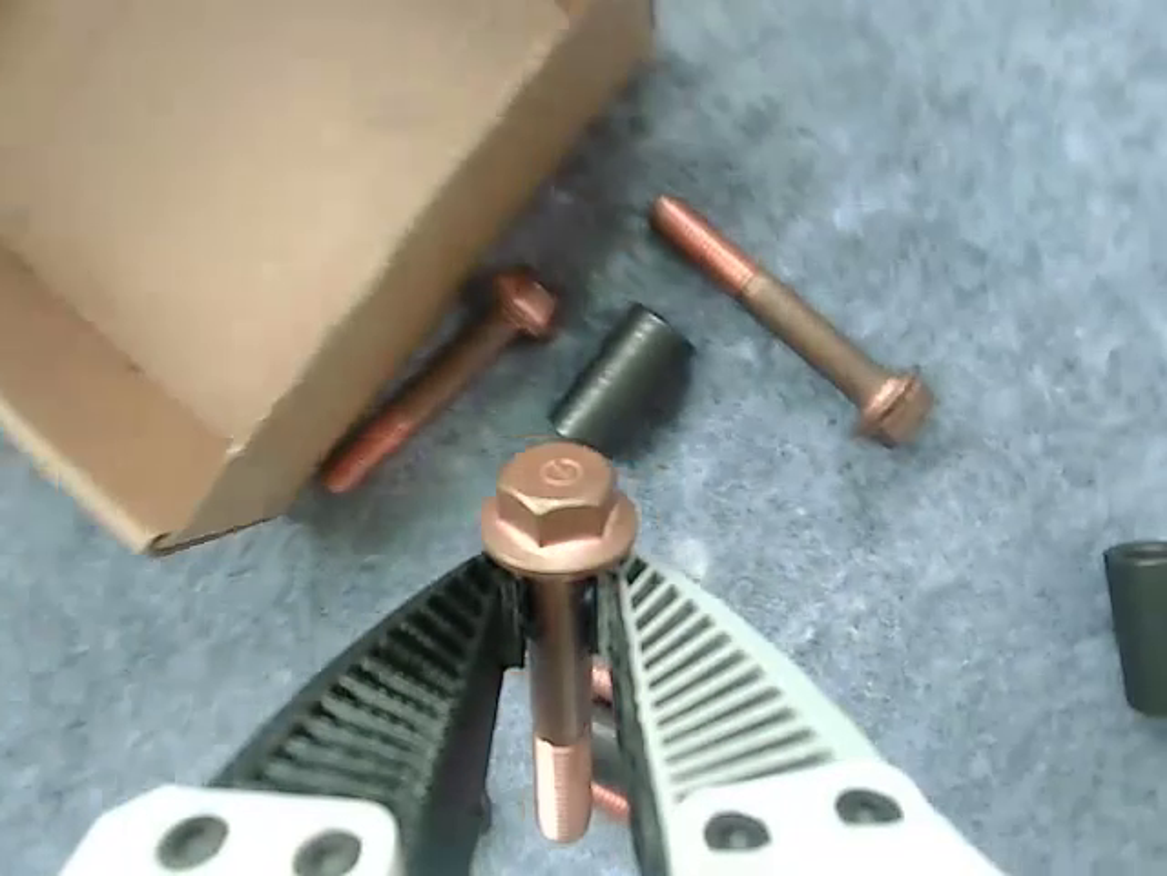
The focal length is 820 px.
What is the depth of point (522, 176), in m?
0.176
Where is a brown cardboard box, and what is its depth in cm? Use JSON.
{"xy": [252, 190], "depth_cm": 20.5}
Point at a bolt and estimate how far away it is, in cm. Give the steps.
Pixel: (894, 402)
Edge pixels: (676, 247), (919, 425)
Span in pixels = √((919 − 676)² + (425 − 247)²) = 301 px
Real span ≈ 6.6 cm
Depth = focal length × real span / span in pixels = 820 × 6.6 / 301 = 18.0 cm
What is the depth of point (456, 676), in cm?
9.9
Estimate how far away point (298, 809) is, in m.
0.076
